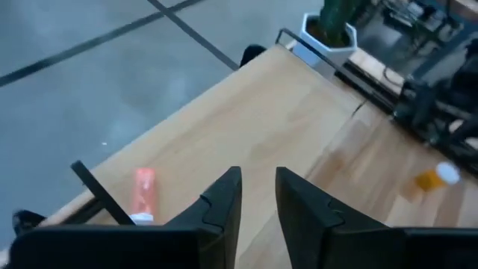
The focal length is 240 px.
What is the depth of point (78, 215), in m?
0.38
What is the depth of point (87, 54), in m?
1.60
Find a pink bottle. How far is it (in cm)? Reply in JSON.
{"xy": [143, 192], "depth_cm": 28.7}
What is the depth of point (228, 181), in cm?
8.8
